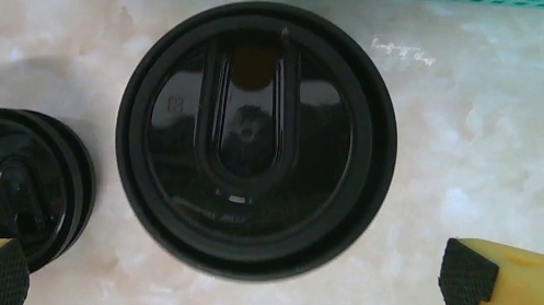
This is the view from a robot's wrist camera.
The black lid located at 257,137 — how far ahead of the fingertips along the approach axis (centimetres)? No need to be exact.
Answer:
4
